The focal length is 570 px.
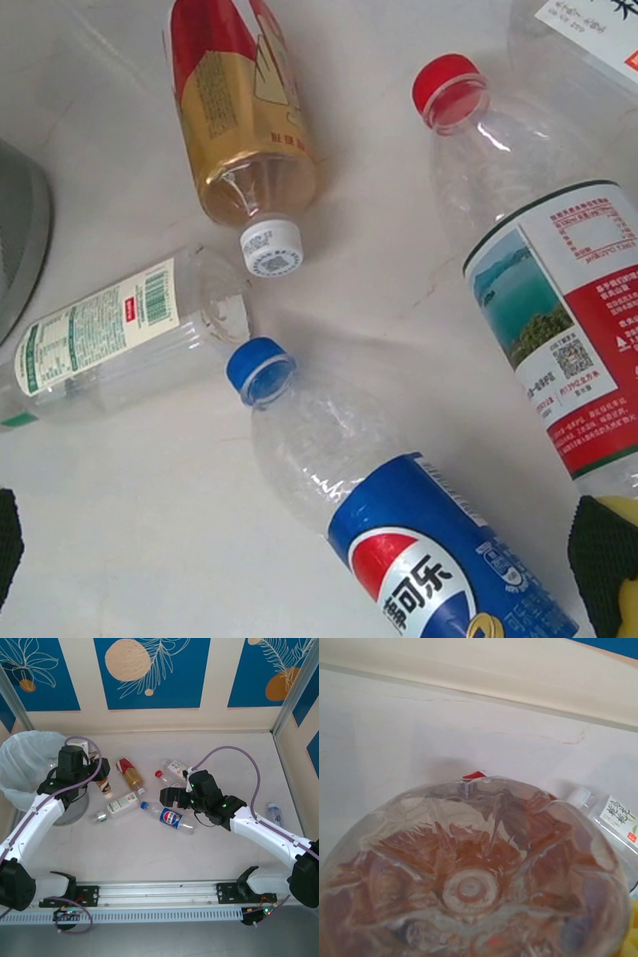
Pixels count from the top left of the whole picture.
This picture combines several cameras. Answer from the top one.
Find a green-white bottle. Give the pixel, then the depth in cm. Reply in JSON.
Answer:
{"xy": [104, 341], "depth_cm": 27.6}

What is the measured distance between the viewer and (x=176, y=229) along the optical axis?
0.368 metres

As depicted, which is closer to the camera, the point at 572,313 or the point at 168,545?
the point at 572,313

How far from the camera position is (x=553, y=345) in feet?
0.649

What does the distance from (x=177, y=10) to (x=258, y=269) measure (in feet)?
0.559

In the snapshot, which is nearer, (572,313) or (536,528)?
(572,313)

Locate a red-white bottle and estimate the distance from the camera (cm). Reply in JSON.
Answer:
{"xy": [594, 333], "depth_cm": 18.9}

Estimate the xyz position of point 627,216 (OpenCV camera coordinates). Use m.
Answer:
(0.108, -0.036, 0.205)

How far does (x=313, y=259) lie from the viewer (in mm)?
316

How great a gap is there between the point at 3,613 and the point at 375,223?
0.324 meters

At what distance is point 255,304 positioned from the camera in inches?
12.75

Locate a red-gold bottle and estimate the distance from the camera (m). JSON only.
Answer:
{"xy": [239, 104], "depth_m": 0.288}

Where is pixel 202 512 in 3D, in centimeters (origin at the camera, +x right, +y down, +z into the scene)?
(-6.2, 10.3, 29.7)

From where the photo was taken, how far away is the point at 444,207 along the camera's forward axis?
28.4 centimetres

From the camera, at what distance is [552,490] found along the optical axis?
0.765 feet

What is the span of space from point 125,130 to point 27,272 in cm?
13.4

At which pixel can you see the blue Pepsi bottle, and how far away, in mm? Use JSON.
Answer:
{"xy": [447, 580], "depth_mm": 182}

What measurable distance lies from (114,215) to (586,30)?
0.309m

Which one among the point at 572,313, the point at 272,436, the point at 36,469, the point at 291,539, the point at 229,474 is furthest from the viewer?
the point at 36,469

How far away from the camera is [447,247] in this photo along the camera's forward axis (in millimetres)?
284

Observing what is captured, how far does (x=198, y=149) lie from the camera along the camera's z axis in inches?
11.64
